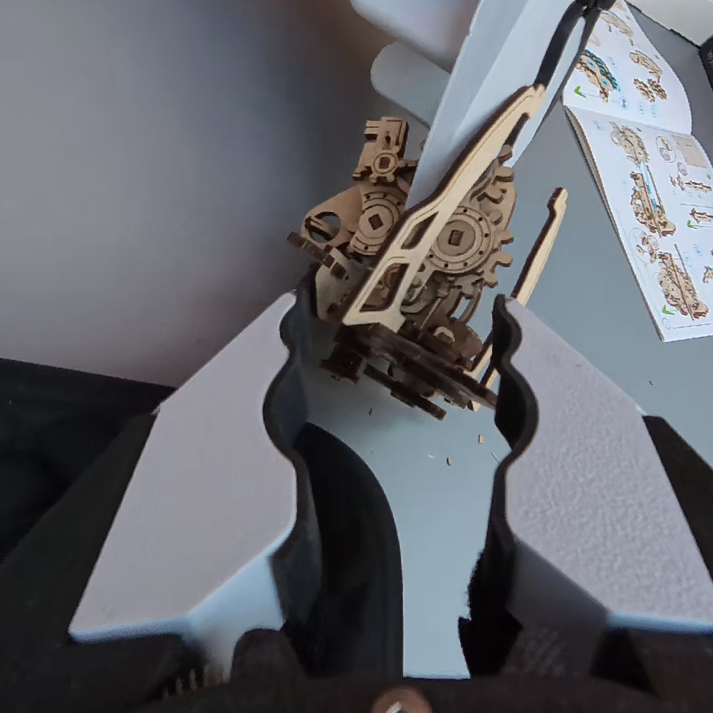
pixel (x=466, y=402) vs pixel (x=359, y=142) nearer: Pixel (x=466, y=402)
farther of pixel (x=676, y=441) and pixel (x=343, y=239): Pixel (x=343, y=239)
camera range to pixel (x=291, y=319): 0.122 m
